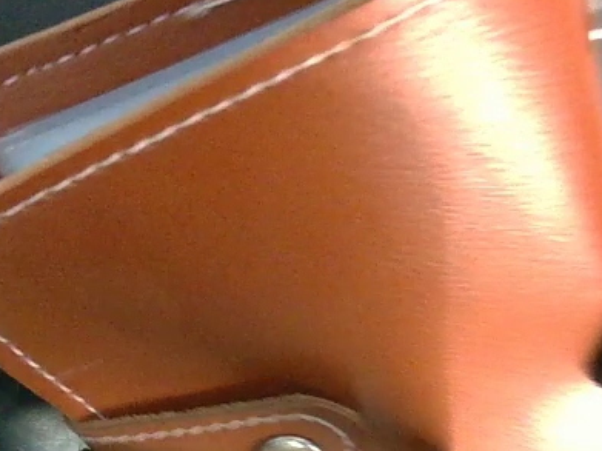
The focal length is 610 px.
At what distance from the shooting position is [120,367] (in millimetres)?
73

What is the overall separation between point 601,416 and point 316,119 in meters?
0.065

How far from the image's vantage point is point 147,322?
6.9cm

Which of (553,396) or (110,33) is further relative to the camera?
(553,396)

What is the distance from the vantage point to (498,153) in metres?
0.065

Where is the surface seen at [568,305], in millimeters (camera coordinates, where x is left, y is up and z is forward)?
(-34, -10, 78)

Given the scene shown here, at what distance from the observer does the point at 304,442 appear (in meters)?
0.077

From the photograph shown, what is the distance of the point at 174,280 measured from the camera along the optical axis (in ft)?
0.220

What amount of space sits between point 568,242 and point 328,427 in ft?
0.121

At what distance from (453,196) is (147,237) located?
0.033 meters

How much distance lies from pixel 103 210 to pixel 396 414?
4.6cm

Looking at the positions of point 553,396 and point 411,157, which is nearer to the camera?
point 411,157

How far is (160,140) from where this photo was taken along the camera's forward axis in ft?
0.189

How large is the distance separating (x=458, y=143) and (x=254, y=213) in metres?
0.022

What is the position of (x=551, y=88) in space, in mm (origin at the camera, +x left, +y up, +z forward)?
(-25, 14, 64)

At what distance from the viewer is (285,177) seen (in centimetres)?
6.1

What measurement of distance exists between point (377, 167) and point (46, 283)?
38 mm

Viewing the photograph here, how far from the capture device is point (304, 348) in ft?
0.237

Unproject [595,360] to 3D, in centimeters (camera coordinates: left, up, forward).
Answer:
(-4.0, -1.9, 8.4)

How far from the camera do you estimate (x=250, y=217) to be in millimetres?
63
